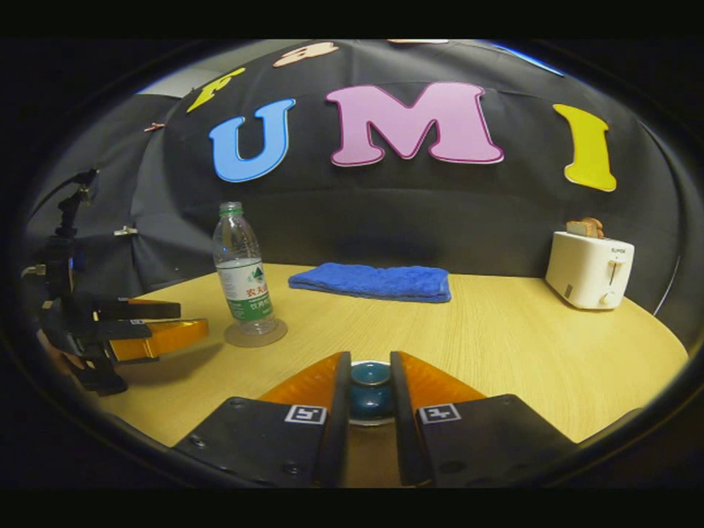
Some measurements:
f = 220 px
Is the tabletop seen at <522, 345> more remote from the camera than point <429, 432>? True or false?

true

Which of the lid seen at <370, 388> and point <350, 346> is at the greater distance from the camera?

point <350, 346>

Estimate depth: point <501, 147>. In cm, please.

31.5 cm

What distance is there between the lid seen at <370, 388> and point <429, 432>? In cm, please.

6.5 cm

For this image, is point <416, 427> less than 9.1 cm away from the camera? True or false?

true

